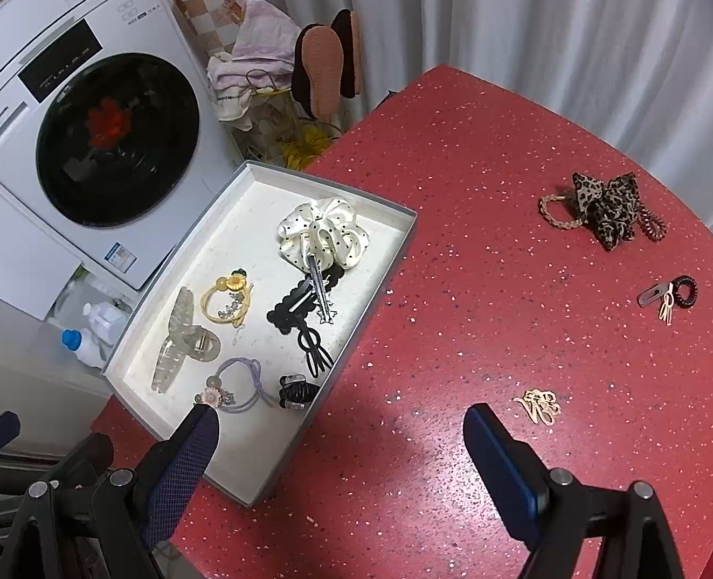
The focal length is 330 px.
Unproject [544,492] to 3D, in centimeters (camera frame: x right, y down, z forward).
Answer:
(4.6, 4.6, 5.9)

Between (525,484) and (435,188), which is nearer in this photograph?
(525,484)

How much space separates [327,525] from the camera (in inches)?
8.65

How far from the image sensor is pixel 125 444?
25.8 centimetres

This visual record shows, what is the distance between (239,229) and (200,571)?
1.185 feet

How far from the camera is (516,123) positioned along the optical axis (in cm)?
40.2

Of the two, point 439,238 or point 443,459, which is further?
point 439,238

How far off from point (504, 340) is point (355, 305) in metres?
0.14

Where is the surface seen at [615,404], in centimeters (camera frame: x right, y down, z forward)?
(25.2, 10.2, 23.3)

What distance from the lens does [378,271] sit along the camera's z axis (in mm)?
310

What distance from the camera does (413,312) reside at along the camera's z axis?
293 mm

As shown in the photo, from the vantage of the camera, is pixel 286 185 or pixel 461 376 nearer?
pixel 461 376

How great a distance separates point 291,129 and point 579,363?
1185mm

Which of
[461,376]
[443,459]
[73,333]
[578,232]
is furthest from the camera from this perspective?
[73,333]

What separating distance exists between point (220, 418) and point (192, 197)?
0.92 metres

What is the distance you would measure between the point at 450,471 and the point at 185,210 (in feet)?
3.47

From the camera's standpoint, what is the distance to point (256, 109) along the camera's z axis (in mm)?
961

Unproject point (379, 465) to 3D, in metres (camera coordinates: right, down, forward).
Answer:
(0.020, 0.140, 0.240)

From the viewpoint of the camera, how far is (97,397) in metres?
0.65

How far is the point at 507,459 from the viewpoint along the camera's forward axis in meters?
0.07

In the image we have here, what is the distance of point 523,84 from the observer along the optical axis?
1.960 ft

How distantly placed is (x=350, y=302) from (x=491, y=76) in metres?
0.69

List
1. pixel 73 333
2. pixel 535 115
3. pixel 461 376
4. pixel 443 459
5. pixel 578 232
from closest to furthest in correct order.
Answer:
pixel 443 459 < pixel 461 376 < pixel 578 232 < pixel 535 115 < pixel 73 333
